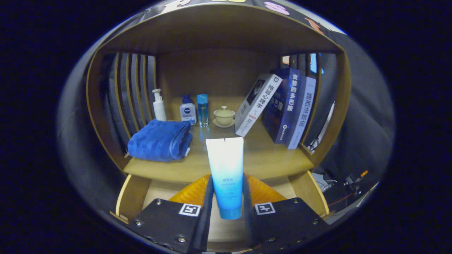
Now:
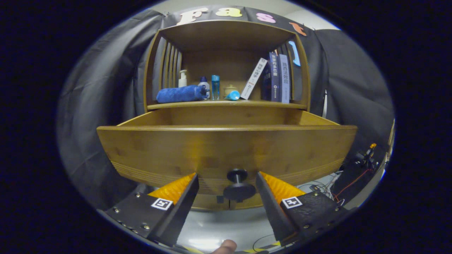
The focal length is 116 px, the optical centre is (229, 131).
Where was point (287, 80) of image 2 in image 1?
[304, 122]
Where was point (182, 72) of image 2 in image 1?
[156, 91]
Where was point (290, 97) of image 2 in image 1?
[299, 141]
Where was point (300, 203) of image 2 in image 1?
on the gripper
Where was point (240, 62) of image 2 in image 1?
[238, 67]
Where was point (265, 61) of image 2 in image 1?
[279, 81]
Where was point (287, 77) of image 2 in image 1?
[305, 117]
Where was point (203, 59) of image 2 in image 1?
[186, 64]
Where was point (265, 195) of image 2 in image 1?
on the gripper
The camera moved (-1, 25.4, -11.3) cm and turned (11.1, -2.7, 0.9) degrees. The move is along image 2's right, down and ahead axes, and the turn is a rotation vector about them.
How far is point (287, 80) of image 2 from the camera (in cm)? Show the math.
Match in image 1: (304, 122)
Lens distortion: too large to triangulate
Depth by eye: about 37.9 cm
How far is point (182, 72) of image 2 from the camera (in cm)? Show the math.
Match in image 1: (156, 91)
Lens distortion: too large to triangulate
Depth by eye: about 47.5 cm
